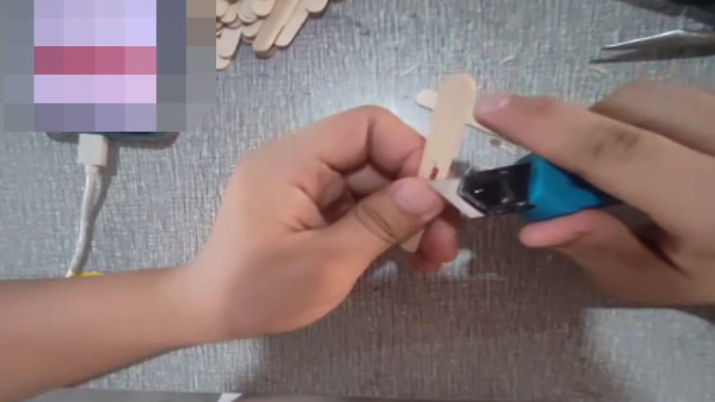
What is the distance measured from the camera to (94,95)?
0.792 feet

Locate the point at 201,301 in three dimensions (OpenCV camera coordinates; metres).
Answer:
(-0.059, 0.050, 0.153)

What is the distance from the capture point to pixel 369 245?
0.15 meters

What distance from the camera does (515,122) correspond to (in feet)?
0.51

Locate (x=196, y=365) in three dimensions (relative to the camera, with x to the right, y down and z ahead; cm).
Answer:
(-9.2, 12.4, 22.2)

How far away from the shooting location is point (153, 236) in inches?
9.02

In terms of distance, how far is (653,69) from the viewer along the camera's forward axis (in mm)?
235

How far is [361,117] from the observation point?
0.15m

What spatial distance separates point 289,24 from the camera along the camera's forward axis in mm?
234

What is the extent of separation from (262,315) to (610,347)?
18.4 centimetres

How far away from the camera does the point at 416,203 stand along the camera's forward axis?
14.9 centimetres

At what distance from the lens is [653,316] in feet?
0.74

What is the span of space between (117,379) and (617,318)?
0.28 m

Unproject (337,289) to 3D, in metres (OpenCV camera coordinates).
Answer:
(-0.007, 0.040, 0.145)
